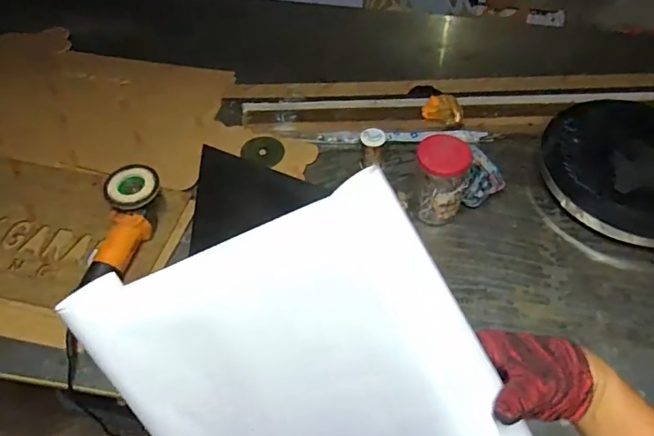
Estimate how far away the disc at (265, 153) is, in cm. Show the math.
Edges: (240, 151), (285, 151)
True size ≈ 10.2 cm
Size in the image = 285 - 240 = 45 px
Focal length ≈ 490 px
Distance from the camera = focal length · true size / size in the image = 490 · 10.2 / 45 = 111.1 cm
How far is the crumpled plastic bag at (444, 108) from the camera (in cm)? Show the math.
Edges: (421, 112), (462, 112)
True size ≈ 9.9 cm
Size in the image = 462 - 421 = 41 px
Distance from the camera = focal length · true size / size in the image = 490 · 9.9 / 41 = 118.3 cm
